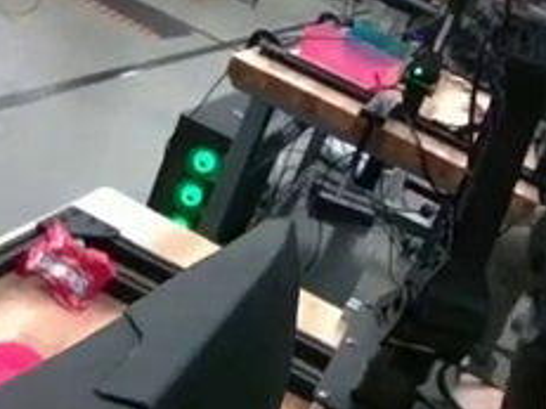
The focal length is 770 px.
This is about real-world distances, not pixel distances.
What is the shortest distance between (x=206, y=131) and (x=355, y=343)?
155.9 centimetres

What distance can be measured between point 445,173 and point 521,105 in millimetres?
1075

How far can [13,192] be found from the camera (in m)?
2.617

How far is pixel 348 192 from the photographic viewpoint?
2.886 metres

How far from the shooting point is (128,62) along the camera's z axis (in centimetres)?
406.8

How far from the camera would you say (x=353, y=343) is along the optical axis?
2.660ft

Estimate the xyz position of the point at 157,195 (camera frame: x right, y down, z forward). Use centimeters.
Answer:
(-33.8, -3.4, 241.7)

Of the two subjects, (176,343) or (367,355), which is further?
(367,355)

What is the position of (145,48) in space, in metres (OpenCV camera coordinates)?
(-0.690, -0.869, 4.347)

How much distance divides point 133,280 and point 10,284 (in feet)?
0.367

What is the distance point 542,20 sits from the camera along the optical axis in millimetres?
592

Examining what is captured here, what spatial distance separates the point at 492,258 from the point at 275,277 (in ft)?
2.247

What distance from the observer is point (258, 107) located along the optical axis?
76.69 inches

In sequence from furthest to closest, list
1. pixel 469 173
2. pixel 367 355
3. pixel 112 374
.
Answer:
1. pixel 367 355
2. pixel 469 173
3. pixel 112 374

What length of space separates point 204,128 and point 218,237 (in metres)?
0.322

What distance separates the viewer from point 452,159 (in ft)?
5.544

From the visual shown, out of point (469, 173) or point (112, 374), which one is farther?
point (469, 173)

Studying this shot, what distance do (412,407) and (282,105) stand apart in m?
1.108

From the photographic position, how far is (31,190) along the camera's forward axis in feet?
8.715

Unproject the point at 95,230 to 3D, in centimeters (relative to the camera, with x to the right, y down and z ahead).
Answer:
(-17.9, 2.5, 84.3)

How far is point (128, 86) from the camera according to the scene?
3776 mm

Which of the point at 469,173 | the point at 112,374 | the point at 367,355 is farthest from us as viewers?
the point at 367,355

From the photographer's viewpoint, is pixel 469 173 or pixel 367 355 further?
pixel 367 355
